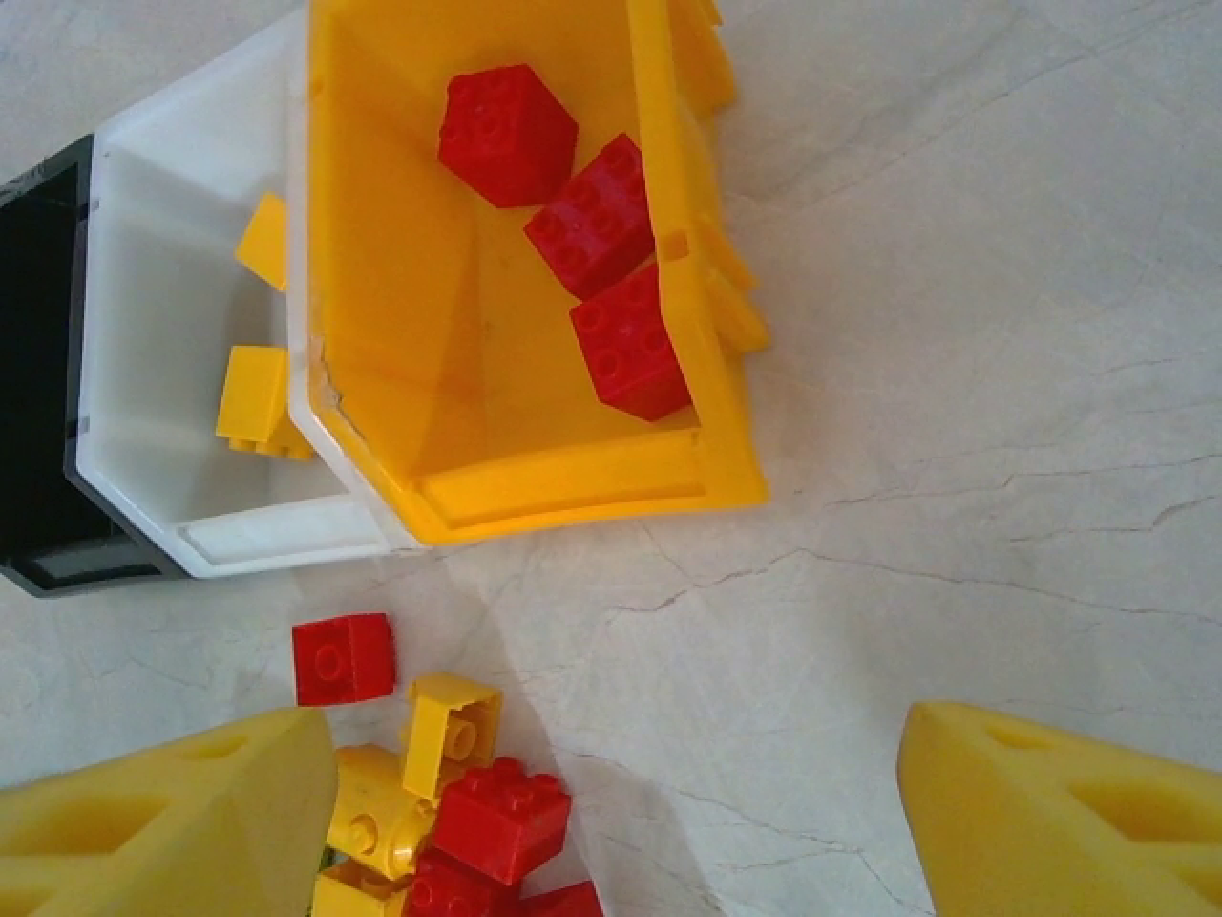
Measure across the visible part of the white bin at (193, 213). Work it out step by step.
Physical size ≈ 18.5 cm
Opposite edges: (161, 90), (239, 573)
Size in pixels = sqrt((239 - 161)^2 + (573 - 90)^2) = 489 px
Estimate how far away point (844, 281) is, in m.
0.232
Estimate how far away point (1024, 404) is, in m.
0.205
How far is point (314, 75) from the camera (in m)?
0.238
